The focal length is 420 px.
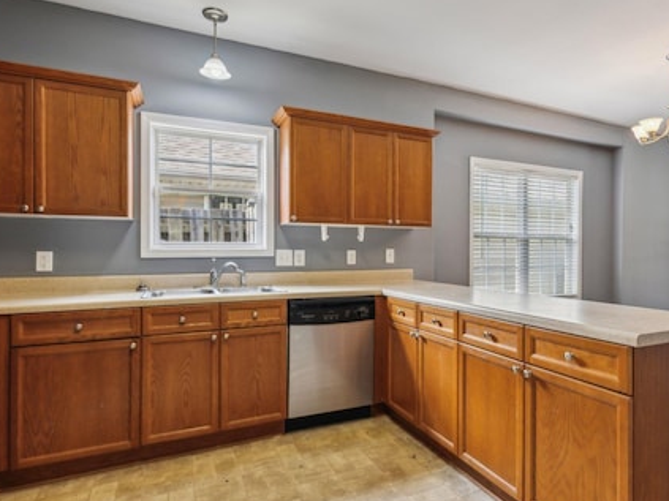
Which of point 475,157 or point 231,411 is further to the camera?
point 475,157

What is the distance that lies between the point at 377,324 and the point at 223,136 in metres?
1.85

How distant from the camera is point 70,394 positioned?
2460mm

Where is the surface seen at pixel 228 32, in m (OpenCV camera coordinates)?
(-0.76, -1.61, 3.25)

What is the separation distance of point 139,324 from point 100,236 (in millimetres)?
847

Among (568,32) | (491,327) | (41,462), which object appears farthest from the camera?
(568,32)

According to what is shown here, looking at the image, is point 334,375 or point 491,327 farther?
point 334,375

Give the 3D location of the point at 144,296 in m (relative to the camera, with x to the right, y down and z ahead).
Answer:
(-1.12, 0.28, 2.71)

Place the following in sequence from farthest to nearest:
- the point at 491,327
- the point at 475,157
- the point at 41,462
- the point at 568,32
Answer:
the point at 475,157
the point at 568,32
the point at 41,462
the point at 491,327

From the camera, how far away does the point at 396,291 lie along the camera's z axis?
2.89 m

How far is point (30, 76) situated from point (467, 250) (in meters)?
3.72

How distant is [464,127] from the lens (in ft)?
14.3

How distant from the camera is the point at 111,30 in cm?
312

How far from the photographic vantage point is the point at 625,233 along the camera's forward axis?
5078 mm

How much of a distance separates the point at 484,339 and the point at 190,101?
8.71 feet

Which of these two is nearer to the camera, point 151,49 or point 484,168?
point 151,49

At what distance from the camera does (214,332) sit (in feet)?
8.86

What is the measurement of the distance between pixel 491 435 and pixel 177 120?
9.54ft

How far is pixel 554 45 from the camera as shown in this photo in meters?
3.15

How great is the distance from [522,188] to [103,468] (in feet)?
14.9

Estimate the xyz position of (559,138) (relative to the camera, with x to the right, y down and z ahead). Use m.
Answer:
(2.72, -1.35, 4.82)

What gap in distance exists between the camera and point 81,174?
2759 mm

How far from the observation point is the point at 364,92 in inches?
148
